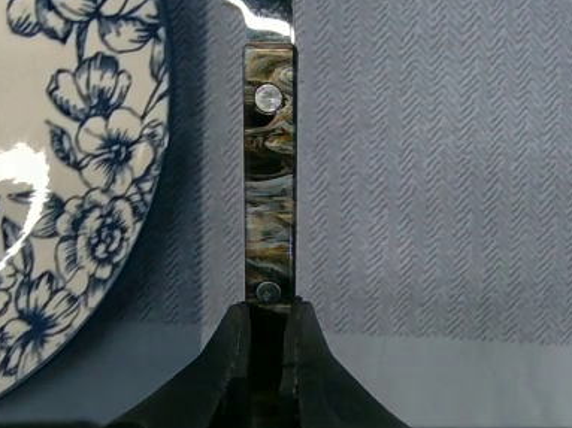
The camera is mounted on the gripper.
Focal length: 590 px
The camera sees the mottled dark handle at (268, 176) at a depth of 13.5 centimetres.
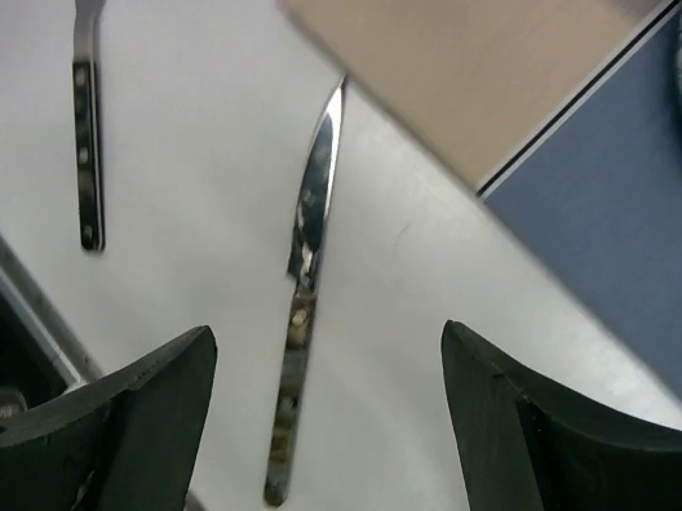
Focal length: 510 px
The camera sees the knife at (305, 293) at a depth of 27.6 centimetres.
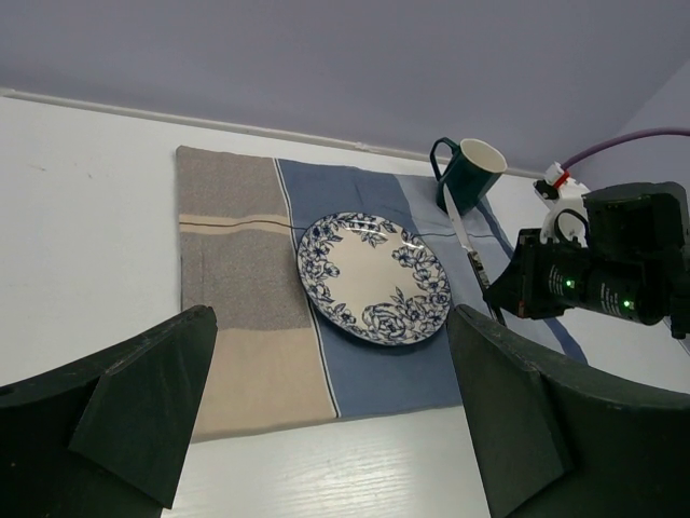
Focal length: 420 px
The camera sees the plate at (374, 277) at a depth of 56.5 centimetres.
